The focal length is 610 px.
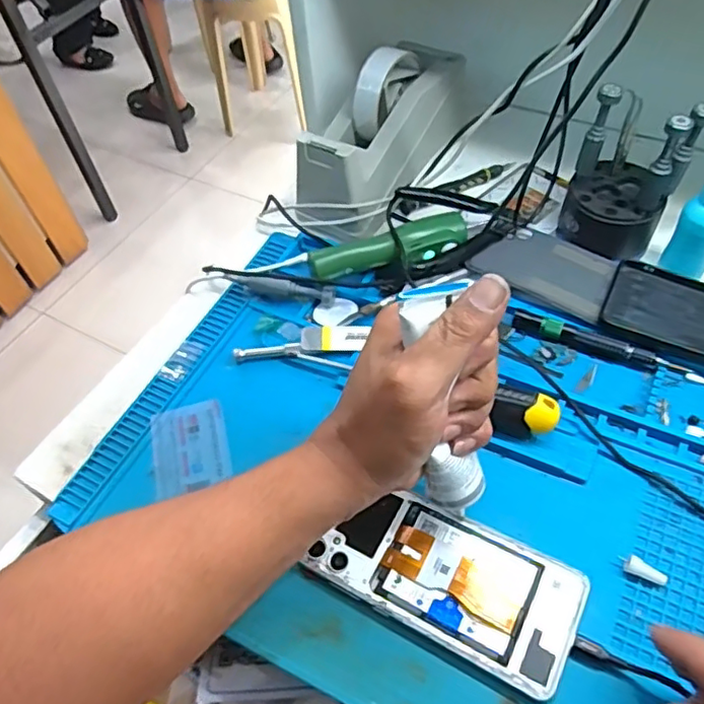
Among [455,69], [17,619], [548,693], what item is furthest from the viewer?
[455,69]

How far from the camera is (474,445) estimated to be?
34.9 cm

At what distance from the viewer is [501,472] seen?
411mm

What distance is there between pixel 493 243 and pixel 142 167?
1771 mm

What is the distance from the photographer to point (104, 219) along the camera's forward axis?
1.821 metres

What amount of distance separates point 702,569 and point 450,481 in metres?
0.172

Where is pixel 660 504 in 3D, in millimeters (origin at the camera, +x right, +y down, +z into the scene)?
(203, 100, 397)

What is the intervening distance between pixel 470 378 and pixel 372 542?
131 mm

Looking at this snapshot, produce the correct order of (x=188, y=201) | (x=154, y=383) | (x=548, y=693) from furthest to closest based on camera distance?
(x=188, y=201), (x=154, y=383), (x=548, y=693)

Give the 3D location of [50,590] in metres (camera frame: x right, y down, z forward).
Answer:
(-0.147, 0.116, 0.295)

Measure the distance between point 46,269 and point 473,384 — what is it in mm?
1582

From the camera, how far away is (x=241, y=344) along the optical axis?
0.505m

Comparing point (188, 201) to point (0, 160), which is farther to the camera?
point (188, 201)

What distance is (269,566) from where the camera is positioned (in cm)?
31.7

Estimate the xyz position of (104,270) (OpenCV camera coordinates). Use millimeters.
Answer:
(-696, -230, 1705)

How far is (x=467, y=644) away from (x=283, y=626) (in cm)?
10.8

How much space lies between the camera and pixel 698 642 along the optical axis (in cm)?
28.6

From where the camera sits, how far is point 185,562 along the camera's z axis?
0.985 feet

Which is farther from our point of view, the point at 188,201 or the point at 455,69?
the point at 188,201

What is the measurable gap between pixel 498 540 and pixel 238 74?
2.238 meters

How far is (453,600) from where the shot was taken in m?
0.360

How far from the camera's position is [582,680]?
0.336 metres

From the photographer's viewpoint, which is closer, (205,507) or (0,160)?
(205,507)
